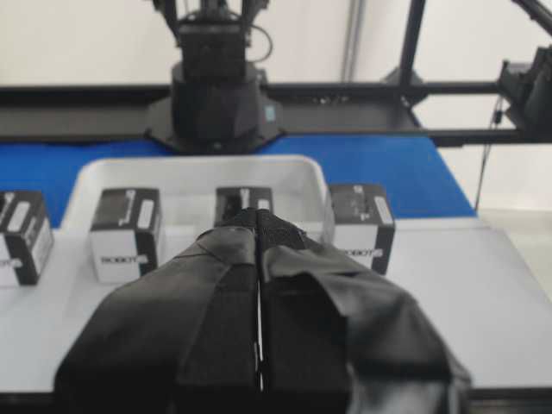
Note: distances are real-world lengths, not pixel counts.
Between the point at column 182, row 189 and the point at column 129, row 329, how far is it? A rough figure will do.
About 604 mm

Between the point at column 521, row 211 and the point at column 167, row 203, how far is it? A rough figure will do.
About 1764 mm

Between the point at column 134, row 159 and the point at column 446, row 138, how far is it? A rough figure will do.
About 456 mm

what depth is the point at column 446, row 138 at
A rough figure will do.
About 818 mm

